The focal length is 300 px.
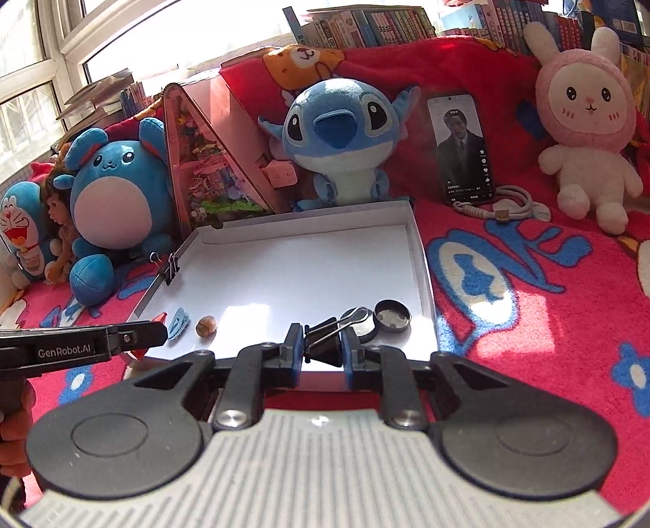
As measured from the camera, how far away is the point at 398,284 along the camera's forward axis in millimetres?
291

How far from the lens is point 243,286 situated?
0.335 meters

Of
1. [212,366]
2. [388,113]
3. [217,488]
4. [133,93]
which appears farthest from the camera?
[133,93]

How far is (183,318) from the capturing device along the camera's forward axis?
0.292 meters

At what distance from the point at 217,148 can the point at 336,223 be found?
0.190 m

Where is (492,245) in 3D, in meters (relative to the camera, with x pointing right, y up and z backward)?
(0.193, 0.014, -0.304)

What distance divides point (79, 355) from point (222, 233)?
318 mm

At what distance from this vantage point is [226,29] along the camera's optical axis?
20.55 inches

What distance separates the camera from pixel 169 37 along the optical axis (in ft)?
1.756

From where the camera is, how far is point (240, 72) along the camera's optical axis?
0.399m

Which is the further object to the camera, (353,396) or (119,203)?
(119,203)

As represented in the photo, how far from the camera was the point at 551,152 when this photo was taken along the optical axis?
1.047ft

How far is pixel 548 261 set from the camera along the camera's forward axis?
25.9 centimetres

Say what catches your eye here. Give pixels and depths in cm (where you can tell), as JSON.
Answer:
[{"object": "light blue clip", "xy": [178, 321], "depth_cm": 29.3}, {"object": "white shallow box lid", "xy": [419, 259]}, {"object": "coiled cord", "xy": [504, 202]}, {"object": "brown nut-like bead", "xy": [205, 325], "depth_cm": 27.6}, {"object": "black binder clip", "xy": [322, 345], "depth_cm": 13.7}]

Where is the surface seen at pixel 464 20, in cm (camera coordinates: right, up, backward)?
(23.1, 38.5, -33.3)

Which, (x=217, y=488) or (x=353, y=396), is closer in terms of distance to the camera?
(x=217, y=488)

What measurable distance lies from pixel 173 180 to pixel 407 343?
0.368m

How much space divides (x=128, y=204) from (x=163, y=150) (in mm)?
96
